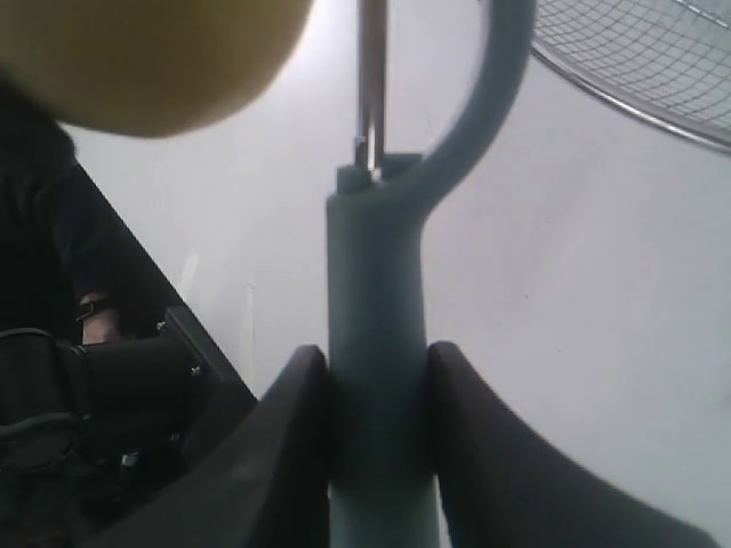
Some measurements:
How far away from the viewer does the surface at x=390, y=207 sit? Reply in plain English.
It's about 10.1 centimeters away.
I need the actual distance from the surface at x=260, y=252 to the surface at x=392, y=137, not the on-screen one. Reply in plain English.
Best guess: 14.9 centimeters.
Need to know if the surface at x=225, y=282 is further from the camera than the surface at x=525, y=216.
yes
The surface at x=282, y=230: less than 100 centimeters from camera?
yes
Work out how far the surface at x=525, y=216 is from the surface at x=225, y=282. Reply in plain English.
My estimate is 26.9 centimeters.
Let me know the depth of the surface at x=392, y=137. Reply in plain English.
Maybe 35.1 centimeters.
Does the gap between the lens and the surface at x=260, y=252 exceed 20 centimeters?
yes
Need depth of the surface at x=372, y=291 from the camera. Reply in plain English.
I'd estimate 10.0 centimeters.
